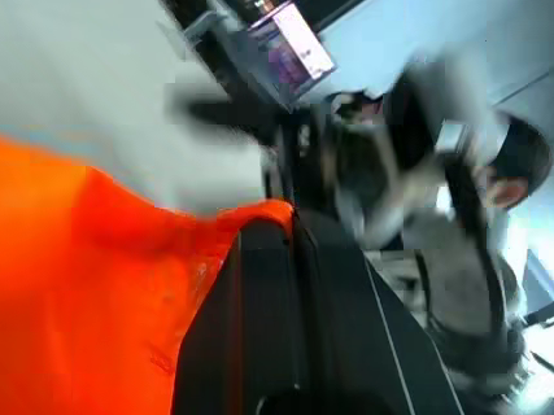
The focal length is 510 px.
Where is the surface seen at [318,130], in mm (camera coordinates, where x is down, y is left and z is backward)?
(-36, -19, -237)

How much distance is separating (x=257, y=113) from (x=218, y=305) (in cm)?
17.7

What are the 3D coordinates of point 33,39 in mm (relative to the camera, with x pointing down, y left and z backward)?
(-108, 156, -312)

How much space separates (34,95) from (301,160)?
161 mm

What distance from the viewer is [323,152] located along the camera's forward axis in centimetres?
23.6

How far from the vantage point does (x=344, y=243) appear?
7.9 centimetres

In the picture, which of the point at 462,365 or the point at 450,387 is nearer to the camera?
the point at 450,387

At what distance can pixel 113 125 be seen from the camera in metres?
0.35

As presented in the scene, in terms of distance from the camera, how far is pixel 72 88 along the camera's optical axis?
32.2cm

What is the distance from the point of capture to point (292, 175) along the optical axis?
0.770ft

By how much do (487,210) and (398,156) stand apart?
0.147 feet

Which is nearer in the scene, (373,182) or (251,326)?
(251,326)

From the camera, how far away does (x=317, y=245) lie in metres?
0.08

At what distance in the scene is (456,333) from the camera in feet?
0.88

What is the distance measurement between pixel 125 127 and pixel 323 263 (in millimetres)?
319

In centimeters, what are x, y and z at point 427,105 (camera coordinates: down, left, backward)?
(-4.4, -6.5, -22.5)

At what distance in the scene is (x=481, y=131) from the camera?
0.21 metres

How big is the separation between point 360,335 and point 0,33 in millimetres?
301

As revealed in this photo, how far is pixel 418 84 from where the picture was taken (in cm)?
22.8
